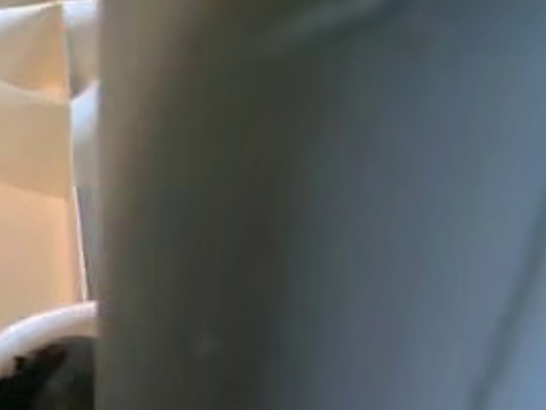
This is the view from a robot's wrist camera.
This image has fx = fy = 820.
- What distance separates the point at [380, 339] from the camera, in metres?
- around 0.05 metres
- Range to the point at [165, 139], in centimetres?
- around 5 centimetres
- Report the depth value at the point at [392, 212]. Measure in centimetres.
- around 5 centimetres
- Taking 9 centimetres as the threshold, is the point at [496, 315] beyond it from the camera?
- no
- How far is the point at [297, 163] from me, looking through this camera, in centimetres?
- around 5 centimetres
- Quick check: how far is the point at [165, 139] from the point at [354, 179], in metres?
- around 0.01 metres
